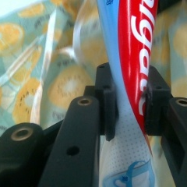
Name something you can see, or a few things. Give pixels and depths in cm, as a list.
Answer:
- toothpaste tube [134,58]: 8.7 cm

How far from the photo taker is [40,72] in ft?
0.64

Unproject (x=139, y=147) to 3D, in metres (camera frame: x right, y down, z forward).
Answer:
(0.024, 0.029, 0.087)

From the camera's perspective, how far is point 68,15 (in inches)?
8.97

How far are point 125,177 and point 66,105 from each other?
0.11 meters

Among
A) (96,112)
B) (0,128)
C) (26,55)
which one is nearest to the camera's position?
(96,112)

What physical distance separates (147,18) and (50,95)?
129 mm

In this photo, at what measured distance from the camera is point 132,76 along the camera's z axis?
0.09 m

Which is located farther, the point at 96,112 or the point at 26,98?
the point at 26,98

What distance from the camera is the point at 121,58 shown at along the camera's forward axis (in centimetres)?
8.8

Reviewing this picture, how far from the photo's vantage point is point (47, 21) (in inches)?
8.81

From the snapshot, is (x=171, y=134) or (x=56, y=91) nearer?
(x=171, y=134)

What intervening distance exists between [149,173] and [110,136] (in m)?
0.03

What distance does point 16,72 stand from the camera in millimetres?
192

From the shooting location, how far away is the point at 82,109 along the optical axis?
76 mm

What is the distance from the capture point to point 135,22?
0.276 ft

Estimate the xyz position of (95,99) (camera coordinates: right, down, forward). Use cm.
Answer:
(0.1, 0.3, 8.2)
